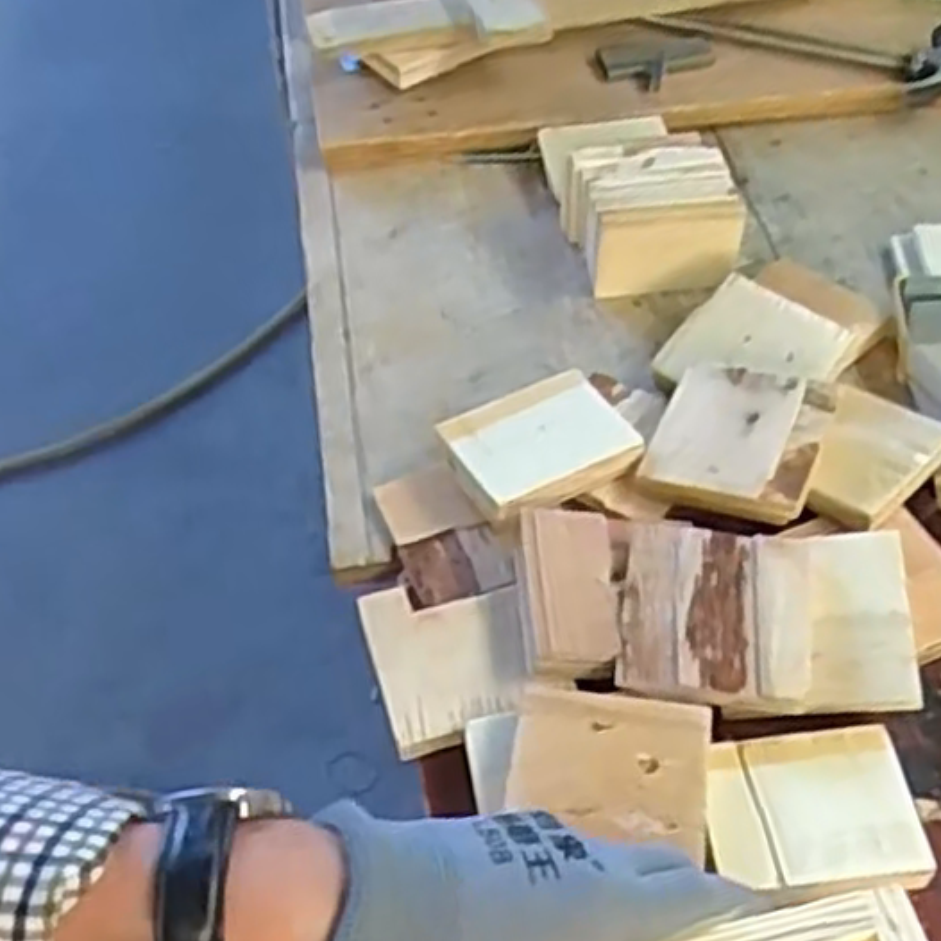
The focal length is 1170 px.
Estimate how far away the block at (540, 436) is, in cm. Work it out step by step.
Endpoints: (458, 479), (620, 412)
True span ≈ 9.3 cm
Span in pixels = √((620 - 458)² + (479 - 412)²) = 175 px
Distance from the camera = focal length · true span / span in pixels = 1170 · 9.3 / 175 = 62.2 cm
